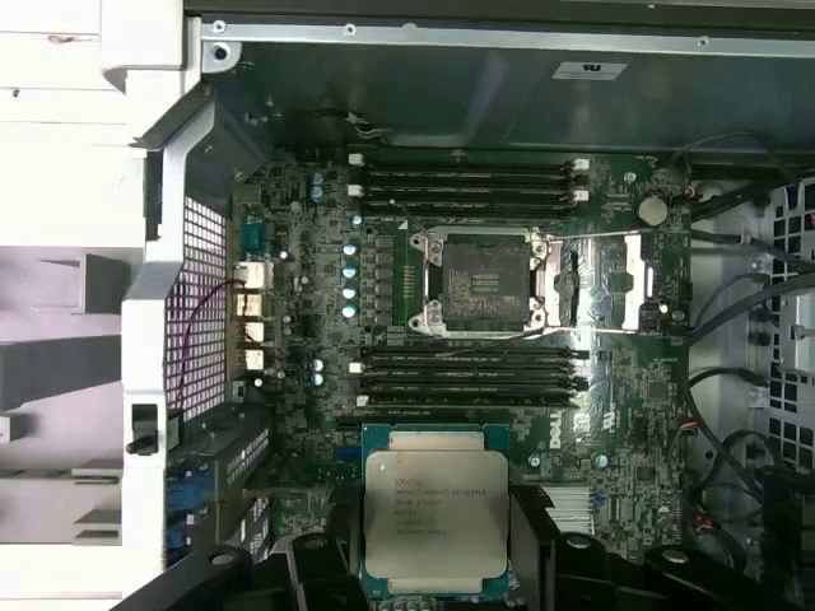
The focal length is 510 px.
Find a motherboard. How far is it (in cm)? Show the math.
Pixel: (434, 292)
Edge pixels: (241, 344), (678, 358)
Apparent size = √((678 − 241)² + (358 − 344)²) = 437 px
Real size ≈ 29.8 cm
Depth = focal length × real size ÷ apparent size = 510 × 29.8 ÷ 437 = 34.8 cm
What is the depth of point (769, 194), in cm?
36.0
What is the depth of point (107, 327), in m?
0.35
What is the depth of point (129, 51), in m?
0.19
